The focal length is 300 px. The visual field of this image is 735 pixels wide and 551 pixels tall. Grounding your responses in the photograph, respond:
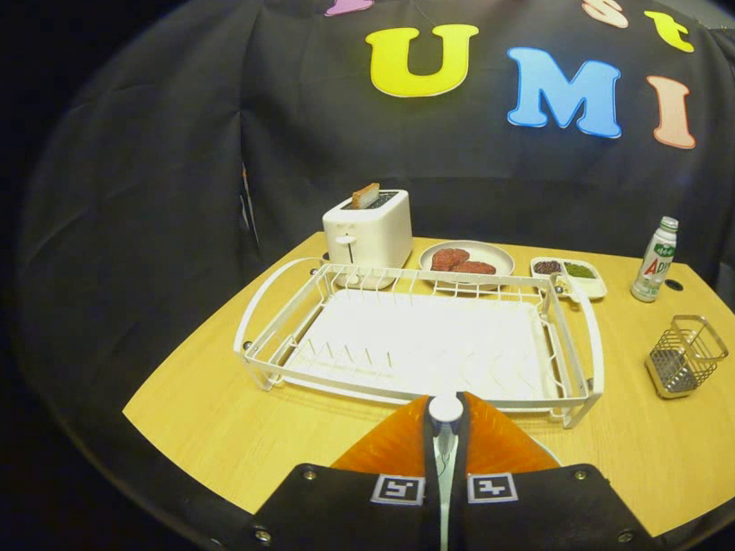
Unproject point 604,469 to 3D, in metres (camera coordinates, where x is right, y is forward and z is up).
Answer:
(0.204, 0.150, -0.220)

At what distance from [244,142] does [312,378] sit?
93.7 cm

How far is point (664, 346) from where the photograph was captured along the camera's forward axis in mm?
233

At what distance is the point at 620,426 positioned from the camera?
0.625 ft

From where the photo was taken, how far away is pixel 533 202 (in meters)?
0.704

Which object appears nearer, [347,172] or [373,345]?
[373,345]

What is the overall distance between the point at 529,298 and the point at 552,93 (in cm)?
66.5

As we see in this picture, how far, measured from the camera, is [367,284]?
532 millimetres

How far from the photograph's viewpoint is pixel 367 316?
470mm

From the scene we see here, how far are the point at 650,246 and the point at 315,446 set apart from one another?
637mm

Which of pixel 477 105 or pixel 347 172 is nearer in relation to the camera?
pixel 477 105

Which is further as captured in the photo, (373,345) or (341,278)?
(341,278)

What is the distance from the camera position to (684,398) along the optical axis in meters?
0.173

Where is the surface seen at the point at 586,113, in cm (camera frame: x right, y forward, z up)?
(55.3, 52.7, 53.9)

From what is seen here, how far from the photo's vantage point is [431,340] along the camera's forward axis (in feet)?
1.300

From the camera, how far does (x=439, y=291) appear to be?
51.1 cm

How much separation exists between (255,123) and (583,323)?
1099mm
